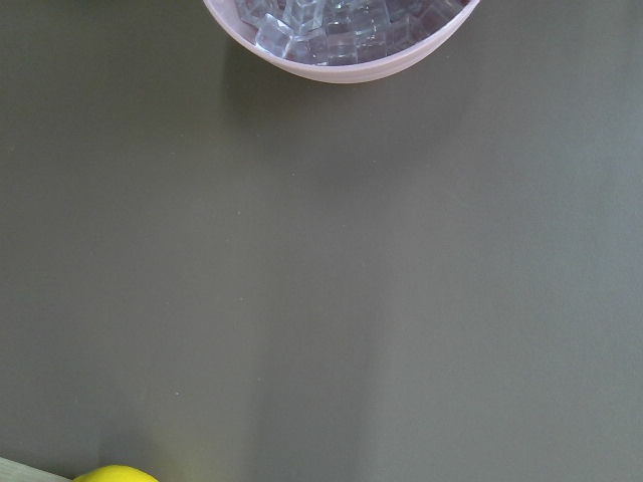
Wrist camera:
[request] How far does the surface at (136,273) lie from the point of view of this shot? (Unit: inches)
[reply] 15.4
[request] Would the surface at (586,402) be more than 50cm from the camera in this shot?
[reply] no
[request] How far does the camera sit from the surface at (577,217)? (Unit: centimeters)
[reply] 33.0
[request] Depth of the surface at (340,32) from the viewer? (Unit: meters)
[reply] 0.313
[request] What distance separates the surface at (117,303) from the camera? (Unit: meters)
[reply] 0.394
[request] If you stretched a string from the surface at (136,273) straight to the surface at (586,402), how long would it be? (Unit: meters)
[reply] 0.358
